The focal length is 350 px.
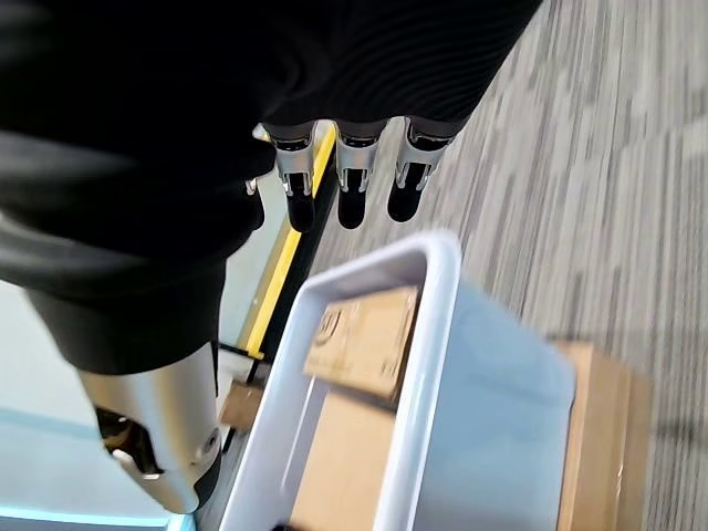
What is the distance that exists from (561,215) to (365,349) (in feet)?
2.071

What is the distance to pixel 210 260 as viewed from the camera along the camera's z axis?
7.8 cm

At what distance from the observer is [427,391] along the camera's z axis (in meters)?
0.244

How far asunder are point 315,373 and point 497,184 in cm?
76.9

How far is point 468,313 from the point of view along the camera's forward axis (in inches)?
12.73

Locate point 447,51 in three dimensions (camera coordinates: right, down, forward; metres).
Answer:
(0.024, -0.051, 0.078)

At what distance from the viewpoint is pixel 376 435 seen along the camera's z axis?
1.312ft

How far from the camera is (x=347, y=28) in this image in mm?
67

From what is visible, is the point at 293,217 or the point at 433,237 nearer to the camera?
the point at 293,217

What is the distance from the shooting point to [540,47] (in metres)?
1.031

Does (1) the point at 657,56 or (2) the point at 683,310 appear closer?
(2) the point at 683,310

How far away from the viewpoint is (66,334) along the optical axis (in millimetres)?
83

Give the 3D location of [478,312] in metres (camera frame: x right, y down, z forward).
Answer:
(0.134, 0.028, 0.333)

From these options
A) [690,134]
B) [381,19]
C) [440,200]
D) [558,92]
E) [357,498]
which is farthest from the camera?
[440,200]

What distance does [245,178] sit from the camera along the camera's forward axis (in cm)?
7.3

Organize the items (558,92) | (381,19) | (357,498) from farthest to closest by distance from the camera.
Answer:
(558,92), (357,498), (381,19)

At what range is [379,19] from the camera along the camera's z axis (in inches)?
2.68

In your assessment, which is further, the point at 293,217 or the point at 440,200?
the point at 440,200

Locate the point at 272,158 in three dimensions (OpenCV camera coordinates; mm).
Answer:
(-15, -28, 79)

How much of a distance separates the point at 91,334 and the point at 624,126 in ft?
3.215

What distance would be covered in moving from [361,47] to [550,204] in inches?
35.13

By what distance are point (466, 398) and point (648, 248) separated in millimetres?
548
